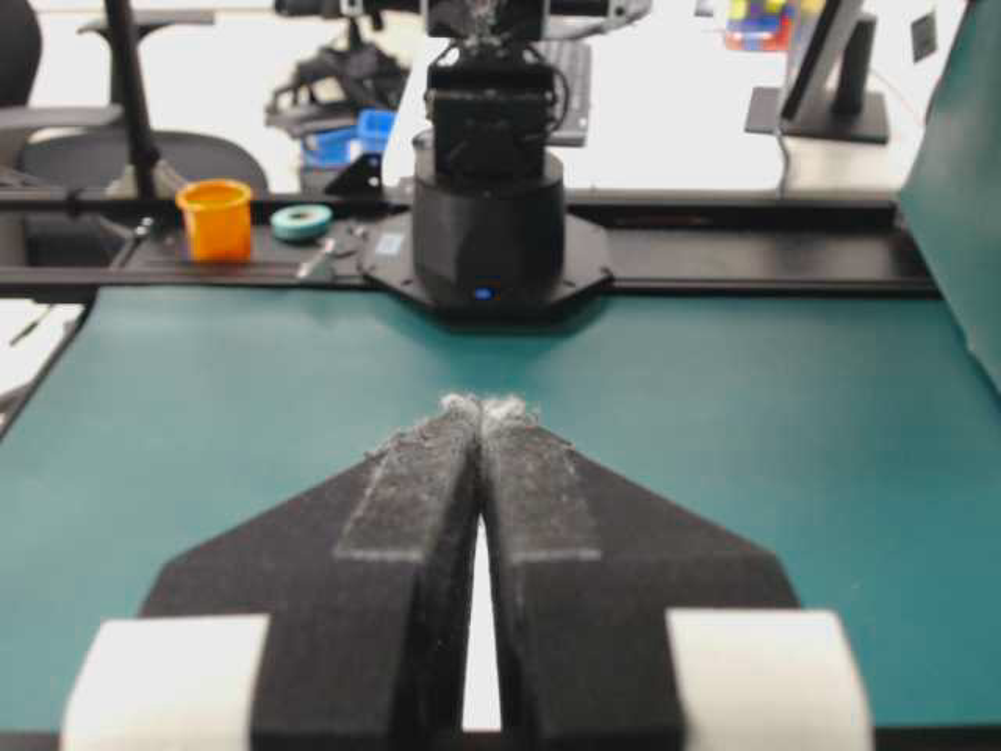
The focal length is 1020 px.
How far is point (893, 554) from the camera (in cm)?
56.2
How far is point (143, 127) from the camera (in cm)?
93.6
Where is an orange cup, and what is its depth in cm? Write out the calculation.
Pixel: (213, 204)
Edges: (185, 221), (251, 221)
Span in the image = 251 - 185 = 66 px
Real span ≈ 5.3 cm
Depth = focal length * real span / span in the image = 1020 * 5.3 / 66 = 81.9 cm
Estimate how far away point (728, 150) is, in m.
1.174
